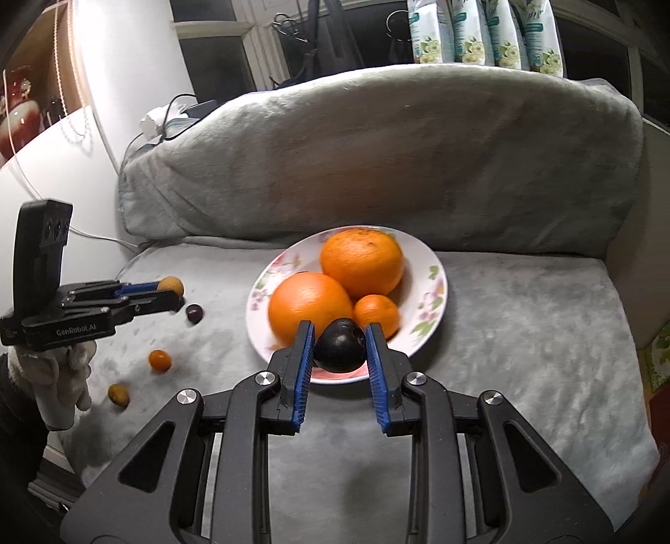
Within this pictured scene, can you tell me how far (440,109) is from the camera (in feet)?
0.574

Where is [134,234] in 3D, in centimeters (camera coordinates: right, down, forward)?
(-42.2, -6.2, 41.4)

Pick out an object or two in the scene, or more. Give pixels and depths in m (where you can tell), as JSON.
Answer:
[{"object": "small orange fruit", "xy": [160, 360], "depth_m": 0.216}, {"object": "brown fruit", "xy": [118, 394]}, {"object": "dark plum", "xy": [340, 346], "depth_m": 0.107}, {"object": "big grey back cushion", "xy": [398, 168], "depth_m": 0.223}, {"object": "small mandarin", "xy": [376, 312], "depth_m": 0.186}]

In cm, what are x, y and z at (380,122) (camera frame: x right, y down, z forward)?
(3.8, -12.3, 20.0)

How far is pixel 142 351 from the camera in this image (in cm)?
24.7

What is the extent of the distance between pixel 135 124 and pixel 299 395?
26.44 inches

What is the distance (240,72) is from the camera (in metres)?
0.765

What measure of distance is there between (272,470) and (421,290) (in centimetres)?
18.6

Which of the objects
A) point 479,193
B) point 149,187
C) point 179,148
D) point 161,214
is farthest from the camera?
point 161,214

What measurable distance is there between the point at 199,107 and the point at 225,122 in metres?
0.193

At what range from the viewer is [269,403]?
6.8 cm

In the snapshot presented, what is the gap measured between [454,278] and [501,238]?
0.069 meters

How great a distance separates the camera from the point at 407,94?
6.96 inches

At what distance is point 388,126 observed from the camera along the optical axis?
200 mm

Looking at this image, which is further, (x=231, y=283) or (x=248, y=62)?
(x=248, y=62)

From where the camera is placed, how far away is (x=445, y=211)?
0.238 meters

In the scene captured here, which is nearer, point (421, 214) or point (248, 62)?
point (421, 214)

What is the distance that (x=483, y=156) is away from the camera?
0.188 m
